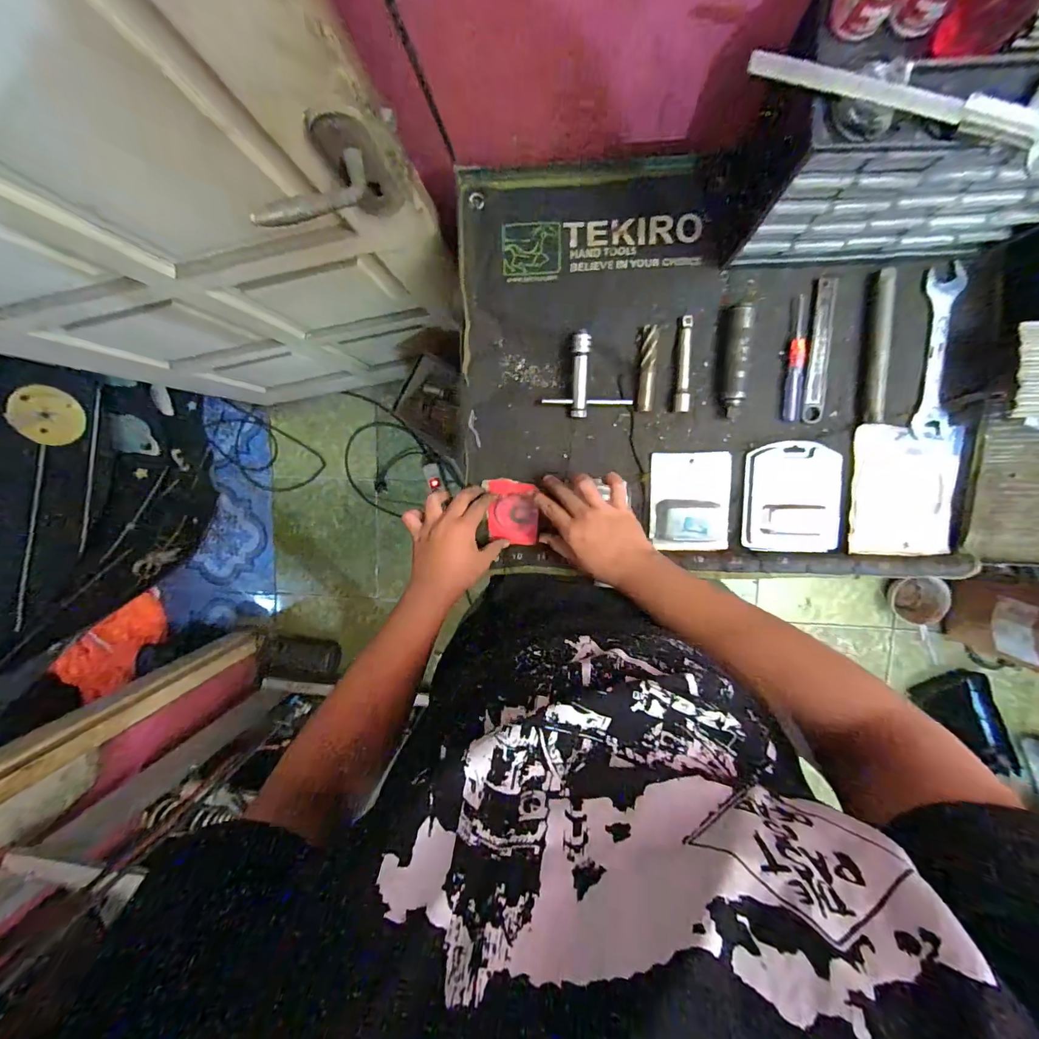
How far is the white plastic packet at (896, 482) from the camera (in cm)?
56.7
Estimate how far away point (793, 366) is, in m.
0.547
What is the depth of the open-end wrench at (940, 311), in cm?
54.6
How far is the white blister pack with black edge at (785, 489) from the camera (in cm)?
57.3
